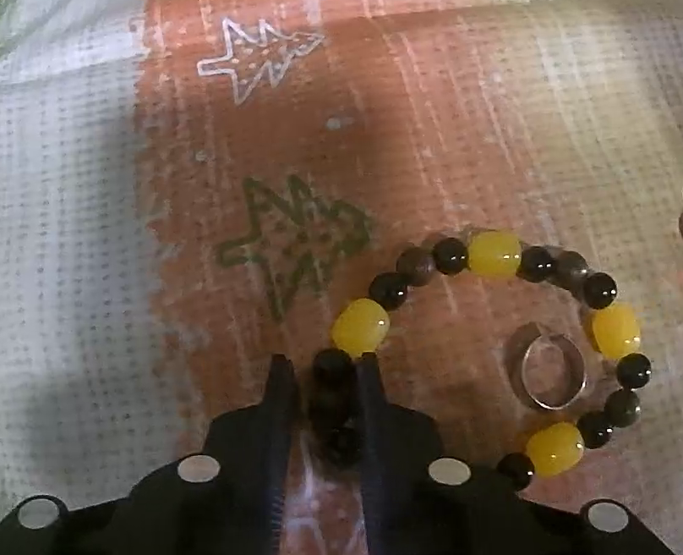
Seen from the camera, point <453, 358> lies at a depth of 12.5 centimeters.
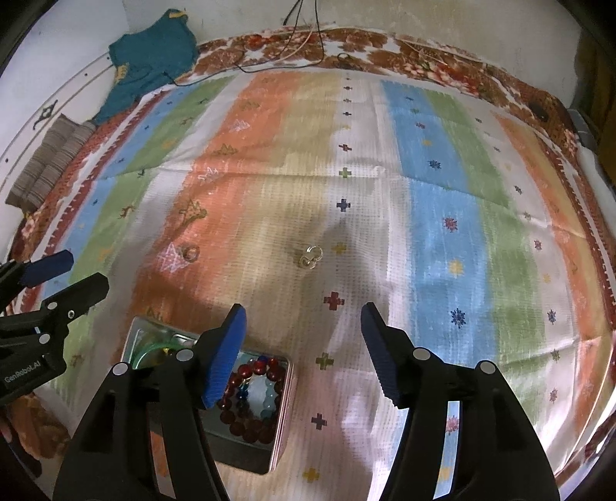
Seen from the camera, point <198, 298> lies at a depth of 23.2 centimeters.
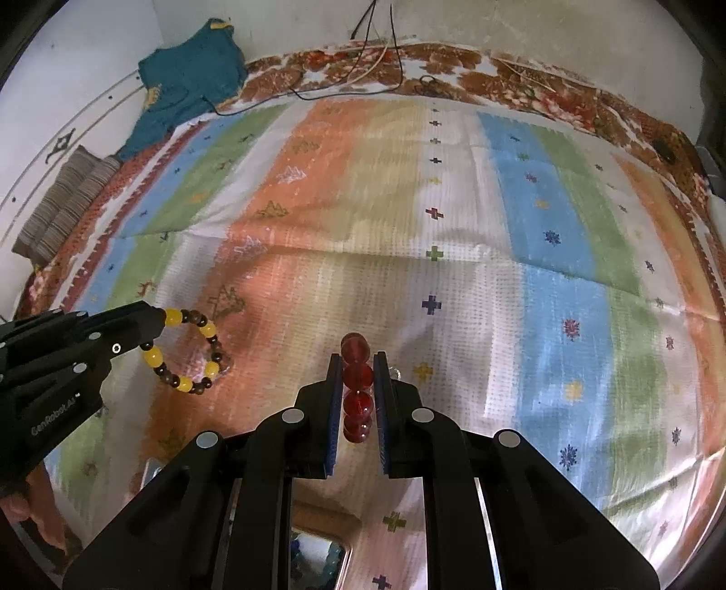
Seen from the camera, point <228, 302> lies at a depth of 25.0 centimeters.
